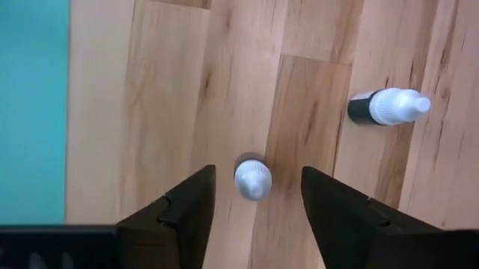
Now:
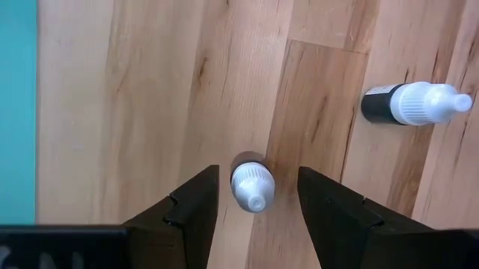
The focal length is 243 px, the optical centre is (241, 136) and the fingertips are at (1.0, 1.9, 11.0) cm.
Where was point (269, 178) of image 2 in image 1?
[267, 173]
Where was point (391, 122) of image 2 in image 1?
[373, 123]
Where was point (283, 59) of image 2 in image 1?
[277, 71]
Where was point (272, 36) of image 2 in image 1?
[268, 52]
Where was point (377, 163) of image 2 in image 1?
[364, 160]
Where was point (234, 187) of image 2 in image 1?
[237, 180]
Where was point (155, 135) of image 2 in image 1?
[167, 140]
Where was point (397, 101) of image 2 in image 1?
[374, 105]
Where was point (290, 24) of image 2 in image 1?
[283, 41]
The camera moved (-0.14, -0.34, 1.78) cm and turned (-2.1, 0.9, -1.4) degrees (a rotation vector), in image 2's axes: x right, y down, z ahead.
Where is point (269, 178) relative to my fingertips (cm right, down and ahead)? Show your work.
Same point in image 1: (267, 173)
Lens distortion: small
Without the rotation = (267, 173) rotated by (2.1, -0.9, 1.4) degrees = (262, 164)
Disparity in y = 164 - 178 = -14 px
Pixels from centre = 164 - 136 = 28 px
Depth = (focal length * move down - pixels from centre * move ahead) / disparity = (243 * (-0.34) - 28 * 1.78) / (-14) = (-82.62 - 49.84) / (-14) = -132.46 / (-14) = 9.5 cm
Right of the camera = (x - centre x) * depth / focal length = (269 - 241) * 9.5 / 243 = 1.1 cm
Down from the camera = (y - centre y) * depth / focal length = (178 - 136) * 9.5 / 243 = 1.6 cm
From the fingertips = (right, down, depth) - fingertips = (1.1, 1.6, 9.5) - (1.0, 1.9, 11.0) = (0.1, -0.3, -1.5) cm
Between the fingers? yes
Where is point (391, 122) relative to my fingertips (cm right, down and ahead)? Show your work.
Same point in image 1: (373, 123)
Lens distortion: small
Without the rotation = (373, 123) rotated by (2.1, -0.9, 1.4) degrees = (369, 117)
Disparity in x = 369 - 391 = -22 px
Pixels from centre = 369 - 241 = 128 px
Depth = (focal length * move right - pixels from centre * move ahead) / disparity = (243 * (-0.14) - 128 * 1.78) / (-22) = (-34.02 - 227.84) / (-22) = -261.86 / (-22) = 11.9 cm
Right of the camera = (x - centre x) * depth / focal length = (391 - 241) * 11.9 / 243 = 7.3 cm
Down from the camera = (y - centre y) * depth / focal length = (122 - 136) * 11.9 / 243 = -0.7 cm
From the fingertips = (right, down, depth) - fingertips = (7.3, -0.7, 11.9) - (1.0, 1.9, 11.0) = (6.3, -2.6, 0.9) cm
Between the fingers? no
